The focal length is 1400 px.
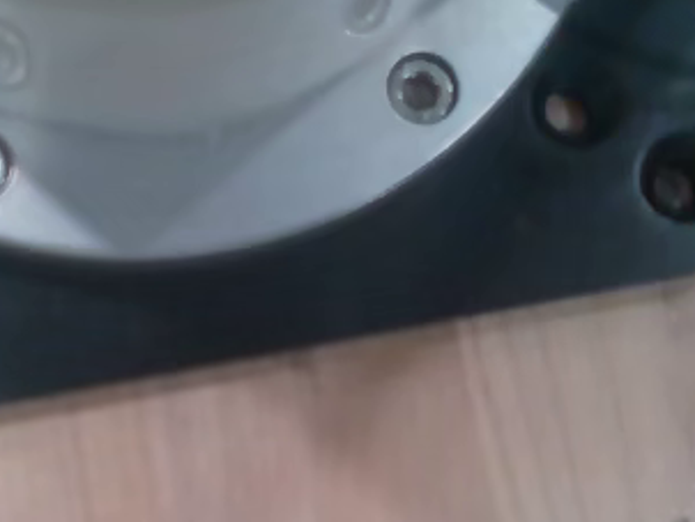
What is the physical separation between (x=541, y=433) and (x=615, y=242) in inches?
1.06

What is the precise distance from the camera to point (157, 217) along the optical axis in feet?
0.51

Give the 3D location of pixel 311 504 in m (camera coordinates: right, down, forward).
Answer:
(-0.005, 0.031, 0.179)

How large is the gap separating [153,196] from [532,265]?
2.24 inches

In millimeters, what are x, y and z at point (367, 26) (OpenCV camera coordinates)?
(2, -19, 115)

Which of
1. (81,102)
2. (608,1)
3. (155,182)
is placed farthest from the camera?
(608,1)

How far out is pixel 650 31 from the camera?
190 millimetres

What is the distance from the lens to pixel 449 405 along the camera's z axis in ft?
0.60

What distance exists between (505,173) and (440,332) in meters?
0.03

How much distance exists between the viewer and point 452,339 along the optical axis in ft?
0.61

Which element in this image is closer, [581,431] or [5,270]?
[5,270]

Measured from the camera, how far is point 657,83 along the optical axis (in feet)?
0.62

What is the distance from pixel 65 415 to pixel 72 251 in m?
0.03

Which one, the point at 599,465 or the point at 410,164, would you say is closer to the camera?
the point at 410,164

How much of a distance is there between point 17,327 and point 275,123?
0.160 feet

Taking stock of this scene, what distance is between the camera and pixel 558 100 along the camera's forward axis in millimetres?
169

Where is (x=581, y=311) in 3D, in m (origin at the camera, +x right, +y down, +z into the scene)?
(0.031, 0.007, 0.188)

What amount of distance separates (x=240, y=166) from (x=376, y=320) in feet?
0.11

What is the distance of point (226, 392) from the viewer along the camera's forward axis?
0.18 m

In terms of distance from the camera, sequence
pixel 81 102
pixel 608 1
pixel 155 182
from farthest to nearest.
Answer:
pixel 608 1 → pixel 155 182 → pixel 81 102

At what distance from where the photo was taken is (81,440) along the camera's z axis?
0.18 meters

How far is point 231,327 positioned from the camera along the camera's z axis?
161 millimetres

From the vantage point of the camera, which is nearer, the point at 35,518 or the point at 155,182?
the point at 155,182
